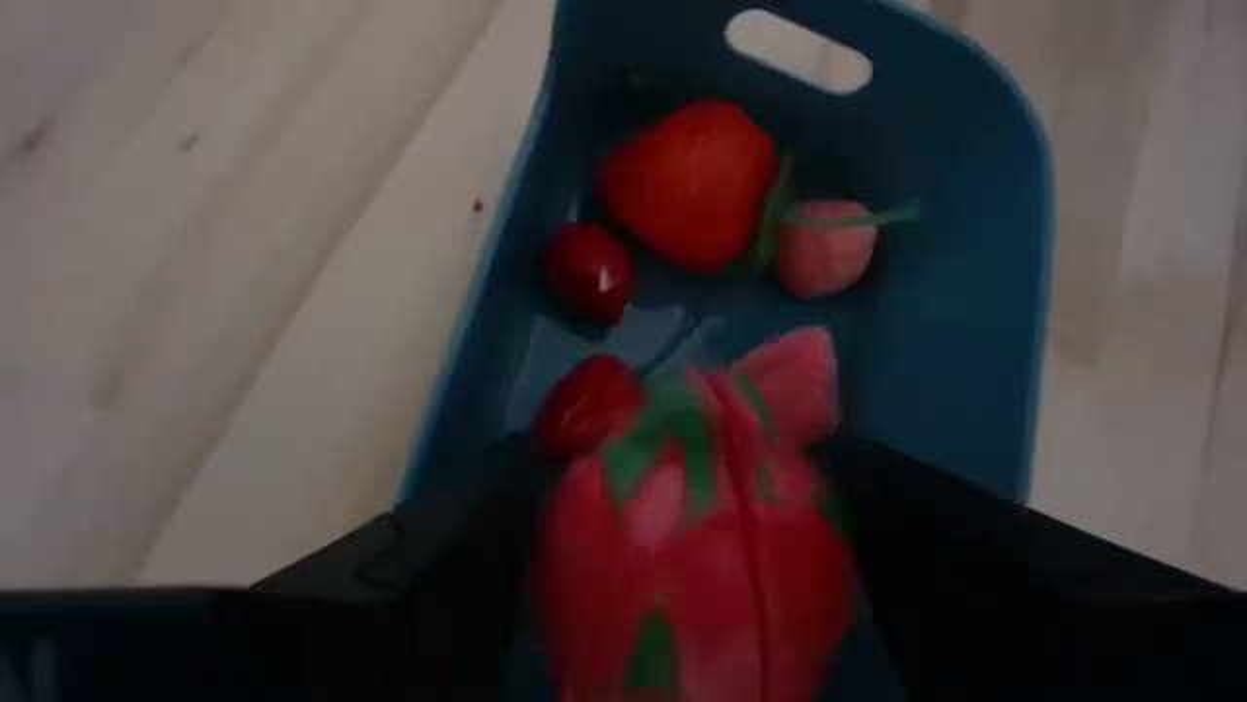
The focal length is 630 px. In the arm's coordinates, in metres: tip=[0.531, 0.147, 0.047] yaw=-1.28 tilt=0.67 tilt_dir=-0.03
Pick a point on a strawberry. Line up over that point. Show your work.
Strawberry: at (686, 184)
Where the gripper would land: (686, 467)
Gap right in the picture ≈ 0.005 m
Gap up in the picture ≈ 0.063 m
Picture right, in the arm's axes = (cos(yaw), sin(yaw)) = (cos(-1.28), sin(-1.28)) = (0.287, -0.958)
Picture up, in the arm's axes = (-sin(yaw), cos(yaw)) = (0.958, 0.287)
Move = gap right × picture right + gap up × picture up = 0.005 × (0.287, -0.958) + 0.063 × (0.958, 0.287) = (0.062, 0.013) m
Target = tip + move = (0.531, 0.147) + (0.062, 0.013) = (0.593, 0.160) m
Distance to move = √(0.062² + 0.013²) = 0.063 m
Lined up before the move (within 0.02 m)? 0.063 ≥ 0.02, so no
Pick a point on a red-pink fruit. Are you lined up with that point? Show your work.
Red-pink fruit: at (684, 517)
Where the gripper would land: (686, 467)
Gap right in the picture ≈ -0.008 m
Gap up in the picture ≈ -0.009 m
Picture right, in the arm's axes = (cos(yaw), sin(yaw)) = (cos(-1.28), sin(-1.28)) = (0.287, -0.958)
Picture up, in the arm's axes = (-sin(yaw), cos(yaw)) = (0.958, 0.287)
Move = gap right × picture right + gap up × picture up = -0.008 × (0.287, -0.958) + (-0.009) × (0.958, 0.287) = (-0.011, 0.005) m
Target = tip + move = (0.531, 0.147) + (-0.011, 0.005) = (0.520, 0.152) m
Distance to move = √((-0.011)² + 0.005²) = 0.012 m
Lined up (within 0.02 m)? 0.012 < 0.02, so yes
